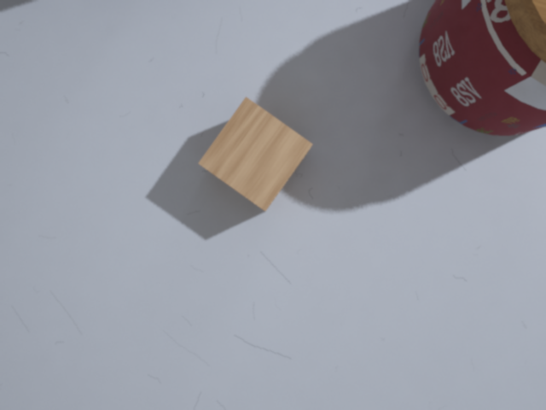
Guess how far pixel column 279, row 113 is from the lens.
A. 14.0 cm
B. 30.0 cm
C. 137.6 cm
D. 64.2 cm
B
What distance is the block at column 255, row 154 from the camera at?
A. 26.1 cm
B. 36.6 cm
A
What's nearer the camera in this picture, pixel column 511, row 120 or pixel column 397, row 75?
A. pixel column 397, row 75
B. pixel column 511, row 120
B
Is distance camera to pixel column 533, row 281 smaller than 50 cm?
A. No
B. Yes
B
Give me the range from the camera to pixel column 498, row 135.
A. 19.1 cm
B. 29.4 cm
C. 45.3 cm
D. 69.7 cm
B
